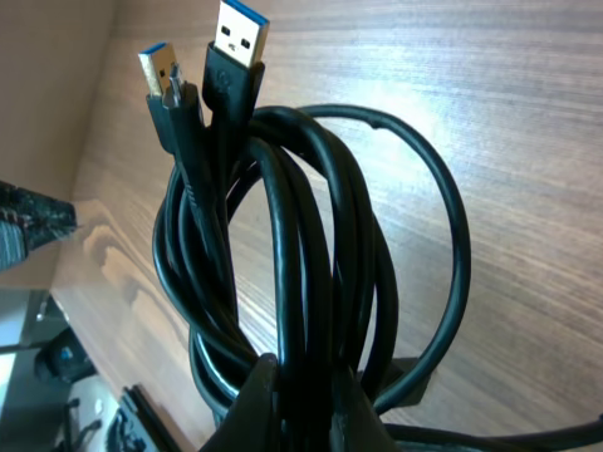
Am I right that the spot at <161, 82> is closer to the camera than the spot at <162, 332>, or not? Return JSON.
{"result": true}
Of the spot at <480, 40> and the spot at <540, 417>, which lies nearer to the camera? Return JSON.
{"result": "spot at <540, 417>"}
Compare the depth of the spot at <94, 360> and the spot at <410, 303>; which is closer to the camera? Return JSON.
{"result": "spot at <410, 303>"}
camera to the spot at <238, 229> distance pls
In m, please. Return JSON.
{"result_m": 0.446}
